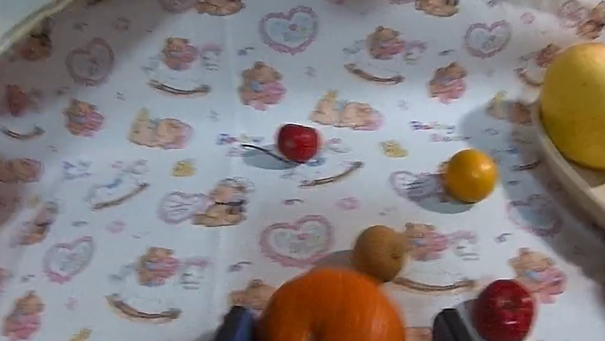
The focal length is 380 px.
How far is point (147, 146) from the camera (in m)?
0.239
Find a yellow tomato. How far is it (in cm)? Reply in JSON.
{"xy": [470, 175], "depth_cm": 18.5}
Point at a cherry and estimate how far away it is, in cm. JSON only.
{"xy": [298, 143], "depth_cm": 21.0}
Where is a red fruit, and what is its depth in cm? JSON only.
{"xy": [504, 312], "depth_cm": 13.2}
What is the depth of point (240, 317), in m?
0.109
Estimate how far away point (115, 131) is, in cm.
23.2
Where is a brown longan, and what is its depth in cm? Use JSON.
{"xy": [380, 254], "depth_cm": 15.3}
